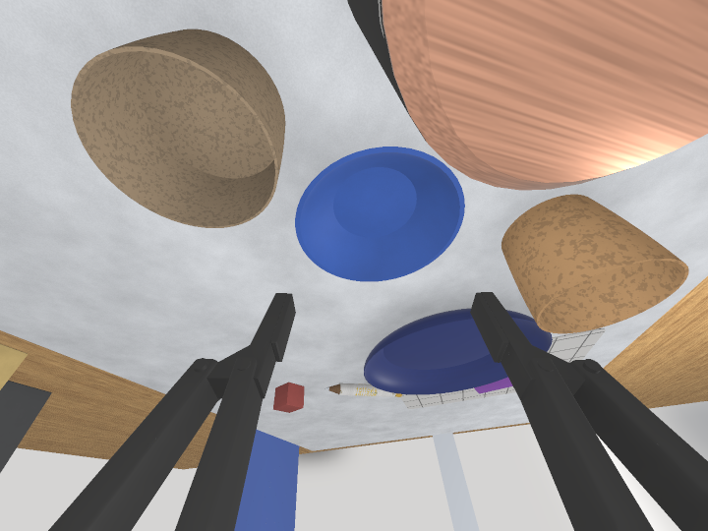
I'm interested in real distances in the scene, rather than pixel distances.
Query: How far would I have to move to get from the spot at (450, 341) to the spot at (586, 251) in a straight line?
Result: 9 inches
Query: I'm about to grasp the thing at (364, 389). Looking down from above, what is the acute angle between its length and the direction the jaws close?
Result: 20°
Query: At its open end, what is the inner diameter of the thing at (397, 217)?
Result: 4 inches
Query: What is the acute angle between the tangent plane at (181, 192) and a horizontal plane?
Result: 88°
